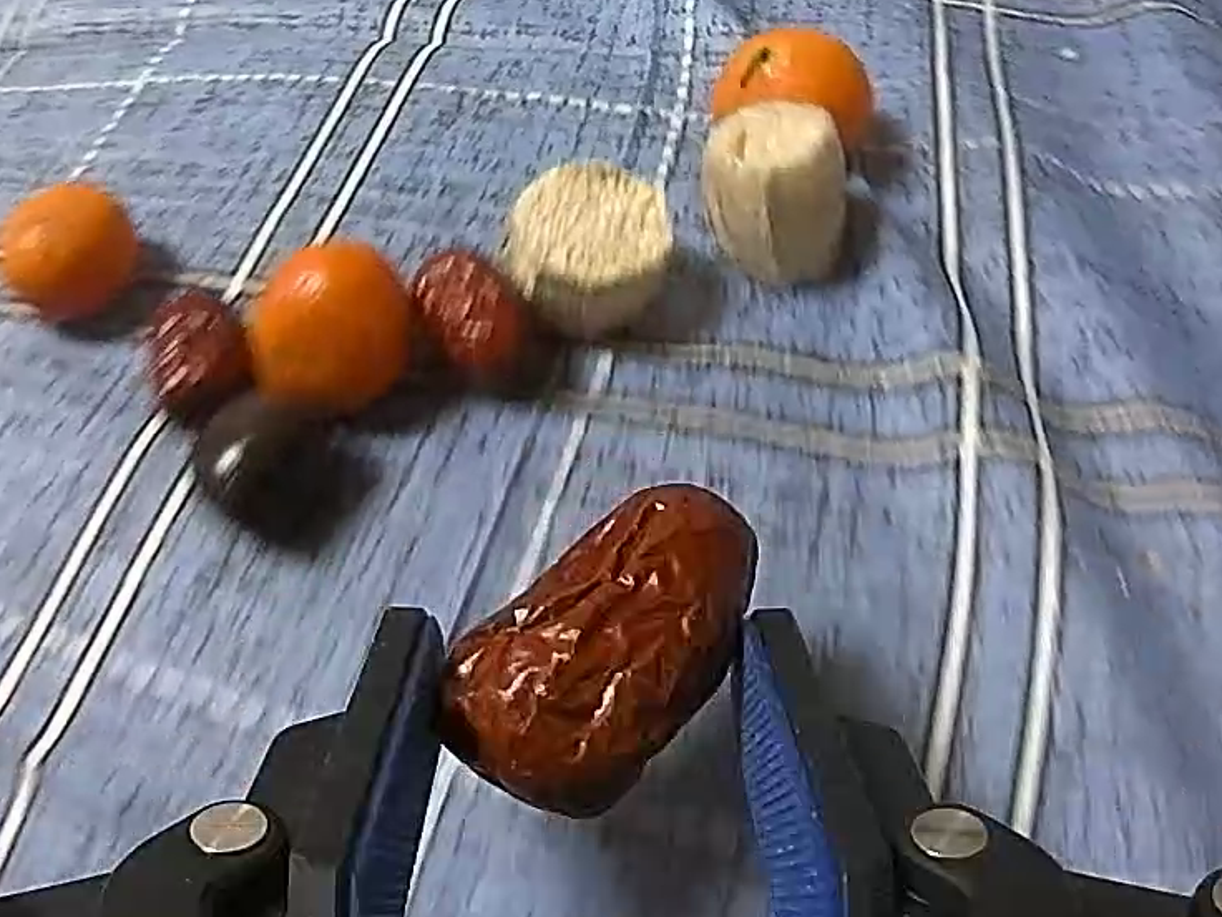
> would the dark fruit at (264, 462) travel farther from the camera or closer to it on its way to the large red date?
Closer
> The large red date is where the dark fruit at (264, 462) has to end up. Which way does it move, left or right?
Right
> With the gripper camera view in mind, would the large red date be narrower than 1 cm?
Nope
